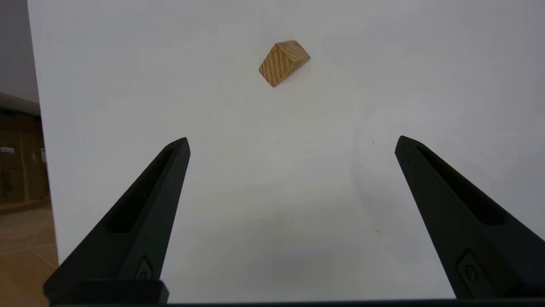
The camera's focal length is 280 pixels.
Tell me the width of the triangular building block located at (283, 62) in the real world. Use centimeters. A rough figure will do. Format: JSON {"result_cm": 3}
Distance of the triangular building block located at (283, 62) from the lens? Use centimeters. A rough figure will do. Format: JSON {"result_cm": 25}
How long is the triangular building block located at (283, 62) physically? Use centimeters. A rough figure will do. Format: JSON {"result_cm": 5}
